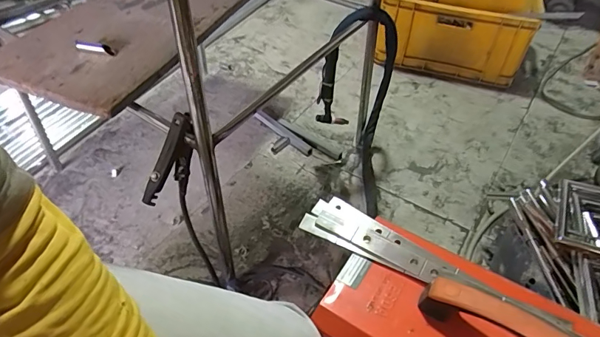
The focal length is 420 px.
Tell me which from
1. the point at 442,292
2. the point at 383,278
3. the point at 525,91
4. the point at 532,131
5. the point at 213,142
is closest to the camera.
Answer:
the point at 442,292

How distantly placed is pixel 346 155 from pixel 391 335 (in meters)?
0.799

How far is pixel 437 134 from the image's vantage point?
1.348m

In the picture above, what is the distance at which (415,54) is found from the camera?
1.684 meters

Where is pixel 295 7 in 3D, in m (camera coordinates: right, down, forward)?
(-0.019, -0.770, 2.022)

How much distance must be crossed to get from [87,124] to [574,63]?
1.773 metres

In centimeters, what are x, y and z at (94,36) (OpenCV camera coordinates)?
(-40.1, -25.7, 82.3)

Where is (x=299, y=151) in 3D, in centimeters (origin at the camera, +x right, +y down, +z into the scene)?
(-0.1, -5.3, 128.0)

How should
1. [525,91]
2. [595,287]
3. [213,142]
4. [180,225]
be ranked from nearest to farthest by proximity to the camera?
1. [213,142]
2. [595,287]
3. [180,225]
4. [525,91]

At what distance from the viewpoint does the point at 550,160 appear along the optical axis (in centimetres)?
126.7

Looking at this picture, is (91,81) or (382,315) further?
(91,81)

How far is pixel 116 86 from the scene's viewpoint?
0.691 metres

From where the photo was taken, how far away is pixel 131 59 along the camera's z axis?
0.751 meters

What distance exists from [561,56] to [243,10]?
1335mm

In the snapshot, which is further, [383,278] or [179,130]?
[179,130]

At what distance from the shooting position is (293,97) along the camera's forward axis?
4.911ft

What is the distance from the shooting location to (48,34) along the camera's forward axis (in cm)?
80.0

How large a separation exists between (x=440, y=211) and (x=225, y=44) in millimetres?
1102

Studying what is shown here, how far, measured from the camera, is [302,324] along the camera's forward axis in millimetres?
487

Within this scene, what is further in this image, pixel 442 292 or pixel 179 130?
pixel 179 130

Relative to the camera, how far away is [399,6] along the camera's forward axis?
1.451m

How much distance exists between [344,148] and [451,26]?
0.600 metres

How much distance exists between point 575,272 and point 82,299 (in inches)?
31.49
